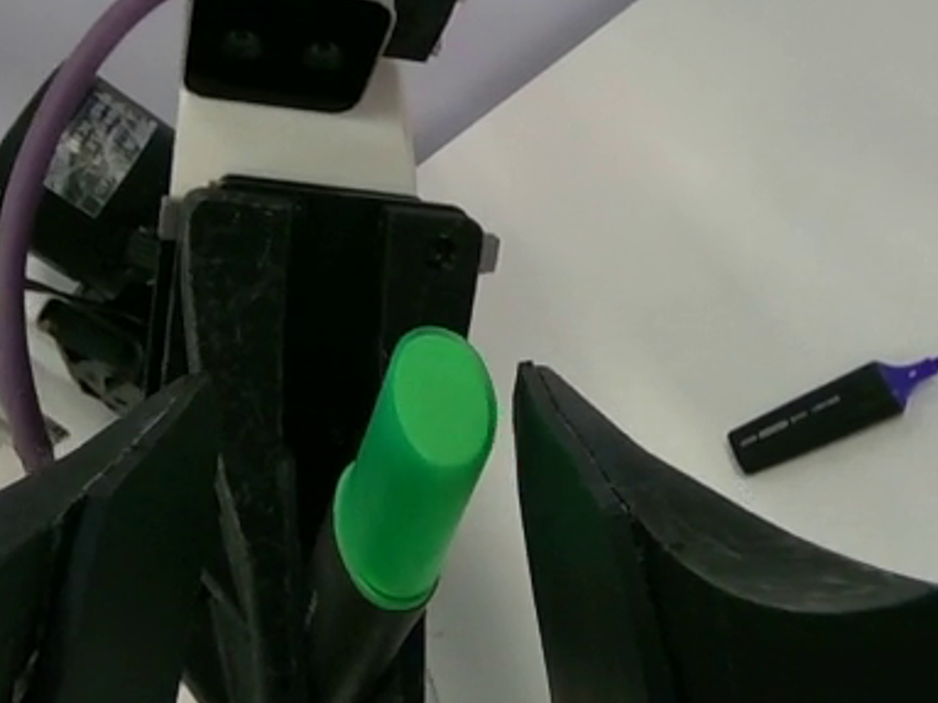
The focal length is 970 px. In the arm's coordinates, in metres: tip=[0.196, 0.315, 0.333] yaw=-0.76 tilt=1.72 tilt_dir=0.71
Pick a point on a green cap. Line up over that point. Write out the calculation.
Green cap: at (415, 466)
Where the gripper would land: below the image
Gap right in the image ≈ 0.011 m
Gap up in the image ≈ -0.021 m (measured parallel to the ground, though from here the point appears above the landing spot)
Image right, in the arm's axes = (cos(yaw), sin(yaw)) = (cos(-0.76), sin(-0.76)) = (0.725, -0.689)
Image up, in the arm's axes = (-sin(yaw), cos(yaw)) = (0.689, 0.725)
Move = gap right × image right + gap up × image up = 0.011 × (0.725, -0.689) + (-0.021) × (0.689, 0.725) = (-0.006, -0.023) m
Goal = tip + move = (0.196, 0.315) + (-0.006, -0.023) = (0.190, 0.292) m
Distance to move = √((-0.006)² + (-0.023)²) = 0.024 m
Lined up to begin with (within 0.02 m)? 0.024 ≥ 0.02, so no
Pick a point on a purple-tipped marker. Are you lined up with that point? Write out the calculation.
Purple-tipped marker: at (836, 405)
Where the gripper would land: below the image
Gap right in the image ≈ 0.049 m
Gap up in the image ≈ 0.181 m
Image right, in the arm's axes = (cos(yaw), sin(yaw)) = (cos(-0.76), sin(-0.76)) = (0.725, -0.689)
Image up, in the arm's axes = (-sin(yaw), cos(yaw)) = (0.689, 0.725)
Move = gap right × image right + gap up × image up = 0.049 × (0.725, -0.689) + 0.181 × (0.689, 0.725) = (0.160, 0.097) m
Goal = tip + move = (0.196, 0.315) + (0.160, 0.097) = (0.356, 0.412) m
Distance to move = √(0.160² + 0.097²) = 0.187 m
Lined up (within 0.02 m)? 0.187 ≥ 0.02, so no
